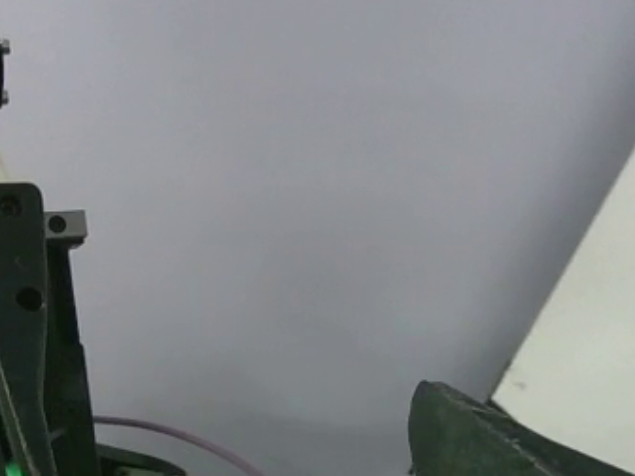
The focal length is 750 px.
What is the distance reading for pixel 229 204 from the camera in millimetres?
685

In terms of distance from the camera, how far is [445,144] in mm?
724

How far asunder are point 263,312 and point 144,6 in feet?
0.97

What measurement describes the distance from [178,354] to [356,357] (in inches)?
6.99

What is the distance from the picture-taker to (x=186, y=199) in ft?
2.21

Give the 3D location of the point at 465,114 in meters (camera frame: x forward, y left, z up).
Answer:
(0.723, -0.134, 0.112)

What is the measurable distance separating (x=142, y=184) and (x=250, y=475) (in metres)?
0.32

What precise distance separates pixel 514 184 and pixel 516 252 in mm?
67

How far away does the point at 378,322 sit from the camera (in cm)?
74.7

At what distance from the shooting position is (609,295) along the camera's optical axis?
0.66 meters

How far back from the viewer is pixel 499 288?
0.77 meters

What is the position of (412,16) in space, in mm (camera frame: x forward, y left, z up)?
(692, -81, 194)

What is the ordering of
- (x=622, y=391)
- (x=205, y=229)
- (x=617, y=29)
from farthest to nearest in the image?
(x=617, y=29) → (x=205, y=229) → (x=622, y=391)

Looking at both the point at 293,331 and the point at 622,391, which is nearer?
the point at 622,391

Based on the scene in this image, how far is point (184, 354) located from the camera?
0.71 metres

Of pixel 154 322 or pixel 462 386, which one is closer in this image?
pixel 154 322

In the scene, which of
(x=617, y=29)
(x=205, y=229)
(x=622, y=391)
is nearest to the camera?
(x=622, y=391)

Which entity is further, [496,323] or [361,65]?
[496,323]

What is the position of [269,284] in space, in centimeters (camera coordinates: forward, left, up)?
(71.1, 4.7, -4.5)

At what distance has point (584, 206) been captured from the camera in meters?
0.77

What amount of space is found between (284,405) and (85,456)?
53.4 centimetres

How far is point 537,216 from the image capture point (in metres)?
0.76

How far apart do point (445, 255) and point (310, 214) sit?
0.14 meters
